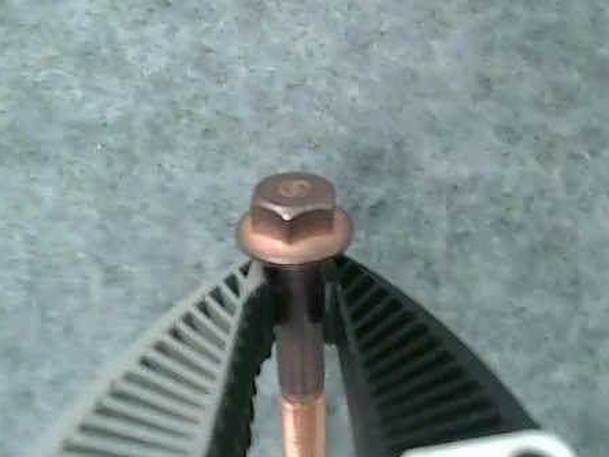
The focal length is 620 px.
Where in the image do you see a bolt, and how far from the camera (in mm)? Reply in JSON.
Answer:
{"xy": [296, 227], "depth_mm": 111}

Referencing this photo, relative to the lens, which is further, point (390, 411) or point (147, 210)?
point (147, 210)

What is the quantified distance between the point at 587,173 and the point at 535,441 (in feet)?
0.32

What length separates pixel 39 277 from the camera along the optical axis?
152 mm

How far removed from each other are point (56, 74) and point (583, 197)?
134 mm

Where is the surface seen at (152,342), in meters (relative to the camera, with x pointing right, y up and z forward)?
(-0.024, -0.018, 0.101)

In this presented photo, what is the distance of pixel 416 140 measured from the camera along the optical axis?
0.503ft

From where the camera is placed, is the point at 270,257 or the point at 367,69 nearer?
the point at 270,257

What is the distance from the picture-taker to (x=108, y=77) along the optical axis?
152 mm

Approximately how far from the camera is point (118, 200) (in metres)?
0.15

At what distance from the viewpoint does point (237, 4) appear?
0.15m

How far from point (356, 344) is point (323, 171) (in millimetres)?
61

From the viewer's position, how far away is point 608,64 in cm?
15.5

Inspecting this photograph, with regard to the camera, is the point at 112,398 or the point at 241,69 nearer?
the point at 112,398

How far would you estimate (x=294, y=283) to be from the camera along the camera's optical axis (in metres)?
0.12

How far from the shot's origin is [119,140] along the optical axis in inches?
6.00

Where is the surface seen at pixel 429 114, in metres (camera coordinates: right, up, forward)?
(0.032, 0.029, 0.154)
